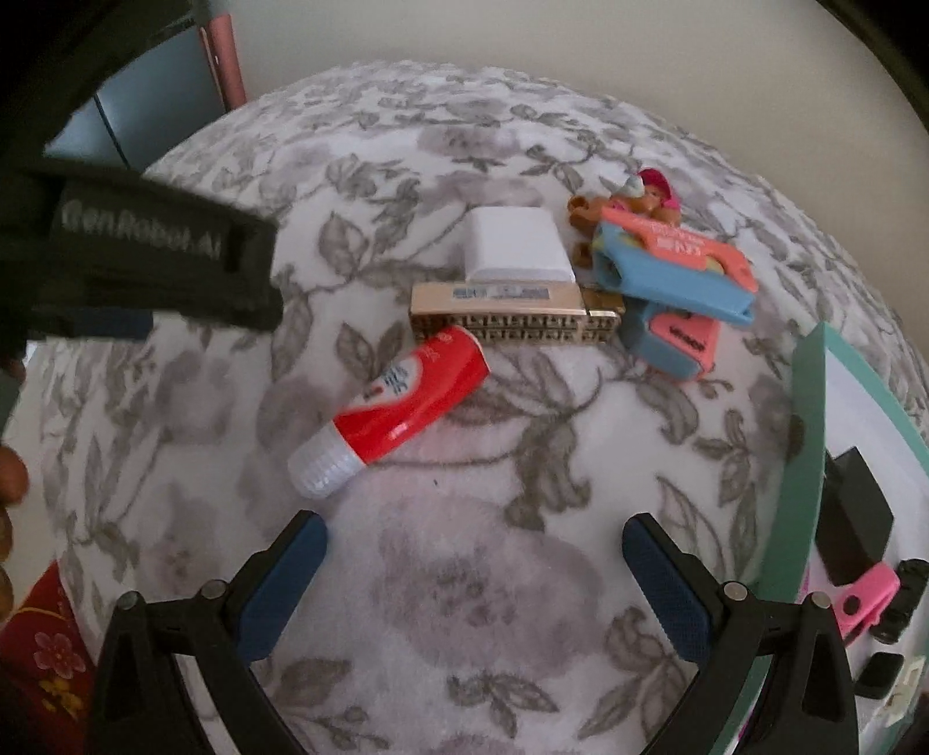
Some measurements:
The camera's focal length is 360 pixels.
> gripper aperture needed for the red tube?
20 mm
> For this image, determine the depth of the bed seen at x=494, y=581.
103 mm
> I'd like the distance from the camera to the red tube.
106 mm
